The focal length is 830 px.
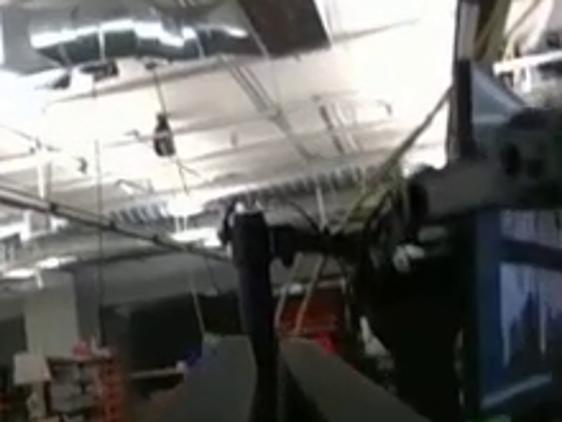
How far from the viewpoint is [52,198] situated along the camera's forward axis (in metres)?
4.970

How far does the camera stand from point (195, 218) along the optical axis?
5.130 meters

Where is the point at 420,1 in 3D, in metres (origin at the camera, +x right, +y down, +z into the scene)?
(0.635, -0.976, 3.964)

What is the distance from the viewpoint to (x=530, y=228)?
1.168 meters

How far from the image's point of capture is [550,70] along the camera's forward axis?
4880 millimetres

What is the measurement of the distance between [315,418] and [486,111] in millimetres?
964

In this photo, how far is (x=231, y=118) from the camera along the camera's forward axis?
16.869 ft

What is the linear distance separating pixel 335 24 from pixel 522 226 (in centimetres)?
307.9

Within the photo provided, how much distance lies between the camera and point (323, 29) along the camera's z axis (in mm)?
3660

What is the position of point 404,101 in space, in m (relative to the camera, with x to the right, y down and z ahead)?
(0.741, -0.673, 5.206)

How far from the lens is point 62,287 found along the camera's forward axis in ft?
15.912

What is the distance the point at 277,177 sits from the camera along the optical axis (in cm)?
528.3

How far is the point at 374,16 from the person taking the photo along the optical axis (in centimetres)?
404.3

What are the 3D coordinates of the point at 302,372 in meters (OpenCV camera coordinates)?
(0.002, 0.018, 0.090)
